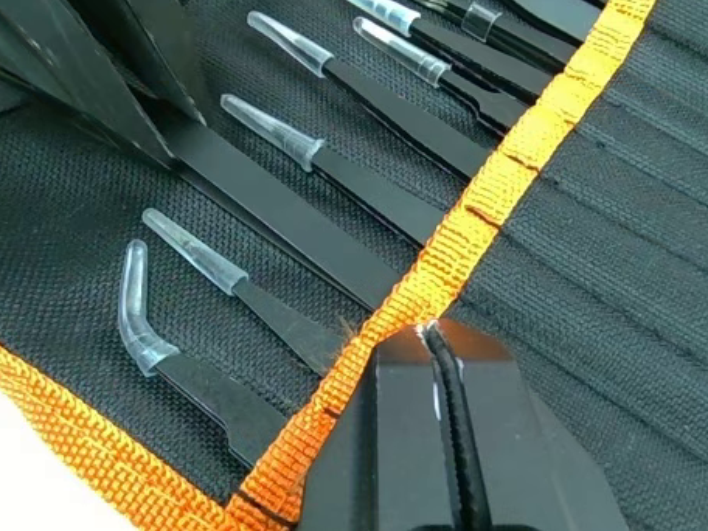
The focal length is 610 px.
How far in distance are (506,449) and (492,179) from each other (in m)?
0.06

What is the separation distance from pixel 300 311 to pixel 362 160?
0.03 metres

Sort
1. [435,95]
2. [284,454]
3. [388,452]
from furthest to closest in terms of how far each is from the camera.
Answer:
[435,95]
[284,454]
[388,452]

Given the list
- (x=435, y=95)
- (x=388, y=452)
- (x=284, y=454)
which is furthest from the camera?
(x=435, y=95)

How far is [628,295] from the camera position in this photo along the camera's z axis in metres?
0.10

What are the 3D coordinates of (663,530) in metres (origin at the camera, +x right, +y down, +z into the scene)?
(0.047, 0.040, 0.088)

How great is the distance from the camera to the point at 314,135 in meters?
0.12

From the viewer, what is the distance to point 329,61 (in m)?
0.13

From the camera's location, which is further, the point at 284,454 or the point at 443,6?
the point at 443,6

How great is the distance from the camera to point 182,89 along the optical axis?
0.391 feet

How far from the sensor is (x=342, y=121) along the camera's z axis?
12.6 centimetres

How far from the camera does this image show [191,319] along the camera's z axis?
0.354ft

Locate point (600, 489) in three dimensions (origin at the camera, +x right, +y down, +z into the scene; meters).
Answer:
(0.025, 0.023, 0.061)

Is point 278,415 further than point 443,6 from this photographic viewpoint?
No

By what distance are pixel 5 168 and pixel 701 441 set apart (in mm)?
135

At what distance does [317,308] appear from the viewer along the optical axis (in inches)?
4.36

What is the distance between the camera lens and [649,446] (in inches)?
3.73

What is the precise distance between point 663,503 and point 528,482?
46 mm

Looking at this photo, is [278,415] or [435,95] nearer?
[278,415]

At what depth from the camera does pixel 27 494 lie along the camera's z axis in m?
0.09

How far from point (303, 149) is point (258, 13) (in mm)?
43

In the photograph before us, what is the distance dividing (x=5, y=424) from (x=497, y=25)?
125 millimetres

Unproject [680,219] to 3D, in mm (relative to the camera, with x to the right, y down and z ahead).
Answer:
(61, -9, 113)
